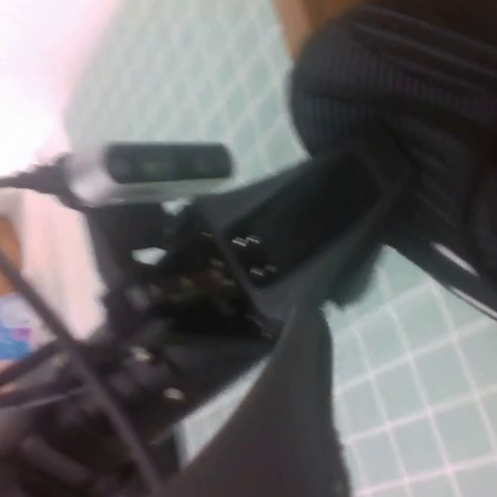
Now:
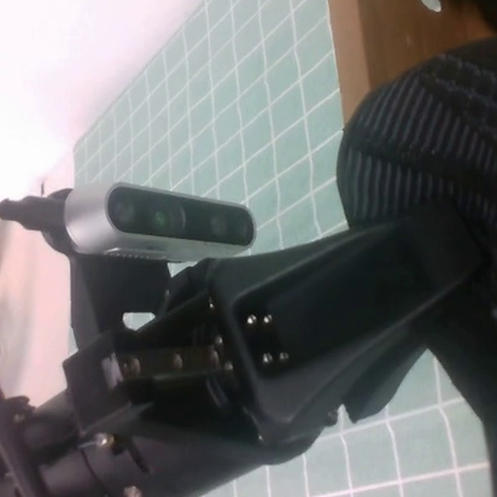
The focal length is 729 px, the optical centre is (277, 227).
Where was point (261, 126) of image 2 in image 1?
[226, 64]
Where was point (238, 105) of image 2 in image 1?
[202, 48]
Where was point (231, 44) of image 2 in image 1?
out of view
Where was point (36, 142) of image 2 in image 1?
[26, 120]
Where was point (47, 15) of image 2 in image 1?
out of view
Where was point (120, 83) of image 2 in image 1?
[90, 48]
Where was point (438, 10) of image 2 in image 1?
out of view
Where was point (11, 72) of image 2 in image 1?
out of view
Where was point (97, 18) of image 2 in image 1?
out of view
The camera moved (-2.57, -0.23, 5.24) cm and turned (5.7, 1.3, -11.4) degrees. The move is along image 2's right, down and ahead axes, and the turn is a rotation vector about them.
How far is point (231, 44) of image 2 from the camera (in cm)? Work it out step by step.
Same point in image 1: out of view, so can't triangulate
Depth ≈ 76.3 cm
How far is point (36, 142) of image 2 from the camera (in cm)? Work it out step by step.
Same point in image 1: (26, 120)
Lens distortion: small
Without the rotation = (26, 120) rotated by (-5.7, -1.3, 11.4) degrees = (30, 144)
Disparity in x = 30 − 36 = -6 px, too small to triangulate
Depth ≈ 100.4 cm
